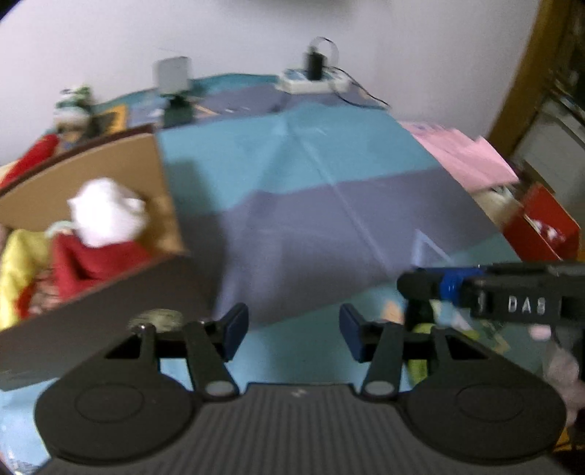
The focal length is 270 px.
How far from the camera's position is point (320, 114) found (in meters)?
0.511

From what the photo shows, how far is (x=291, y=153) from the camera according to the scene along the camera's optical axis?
0.419 metres

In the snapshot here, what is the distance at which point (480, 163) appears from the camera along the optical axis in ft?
2.059

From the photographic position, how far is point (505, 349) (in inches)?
9.57

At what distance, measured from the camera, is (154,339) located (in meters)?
0.081

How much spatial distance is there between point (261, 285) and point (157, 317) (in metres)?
0.113

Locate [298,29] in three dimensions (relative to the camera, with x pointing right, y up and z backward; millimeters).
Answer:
(-7, 527, -523)

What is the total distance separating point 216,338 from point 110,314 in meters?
0.118

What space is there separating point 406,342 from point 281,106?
0.545 m

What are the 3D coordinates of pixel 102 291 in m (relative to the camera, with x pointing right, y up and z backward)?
(-0.126, -0.031, -0.136)

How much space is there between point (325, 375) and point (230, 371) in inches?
3.32

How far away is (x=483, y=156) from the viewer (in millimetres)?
650

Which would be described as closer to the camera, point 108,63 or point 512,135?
point 108,63

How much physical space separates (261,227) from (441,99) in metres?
0.972

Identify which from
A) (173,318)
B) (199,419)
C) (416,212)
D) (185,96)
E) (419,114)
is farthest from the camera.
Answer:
(419,114)

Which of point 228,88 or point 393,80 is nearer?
point 228,88

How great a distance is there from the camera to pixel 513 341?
0.250 meters

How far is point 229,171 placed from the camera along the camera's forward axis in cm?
37.9

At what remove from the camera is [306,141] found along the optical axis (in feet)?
1.463

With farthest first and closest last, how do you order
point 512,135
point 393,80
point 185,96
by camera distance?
point 512,135 > point 393,80 > point 185,96

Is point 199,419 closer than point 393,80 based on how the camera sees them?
Yes

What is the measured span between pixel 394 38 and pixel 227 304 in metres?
0.829

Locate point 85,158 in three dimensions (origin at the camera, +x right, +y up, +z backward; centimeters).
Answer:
(-26.2, 10.2, -24.0)
